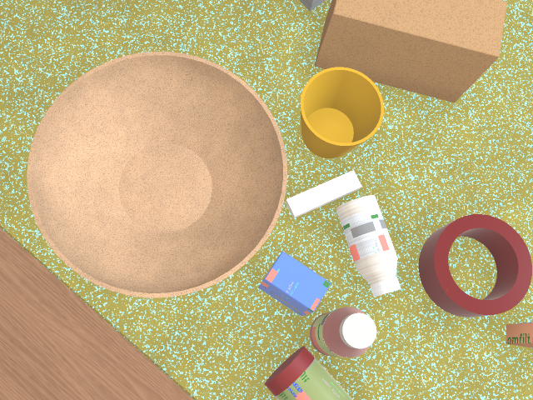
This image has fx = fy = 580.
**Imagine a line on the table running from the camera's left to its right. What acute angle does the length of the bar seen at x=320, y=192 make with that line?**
Around 25°.

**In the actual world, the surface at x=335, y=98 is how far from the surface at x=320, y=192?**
Around 11 cm.

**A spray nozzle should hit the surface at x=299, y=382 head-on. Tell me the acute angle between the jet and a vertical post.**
Around 5°.

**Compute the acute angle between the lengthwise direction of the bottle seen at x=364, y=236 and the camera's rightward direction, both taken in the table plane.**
Around 73°.

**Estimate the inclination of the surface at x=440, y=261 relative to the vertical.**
Around 90°.

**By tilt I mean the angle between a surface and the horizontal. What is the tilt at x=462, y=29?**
Around 0°.

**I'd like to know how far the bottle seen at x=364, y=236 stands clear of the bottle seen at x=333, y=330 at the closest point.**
Around 3 cm.

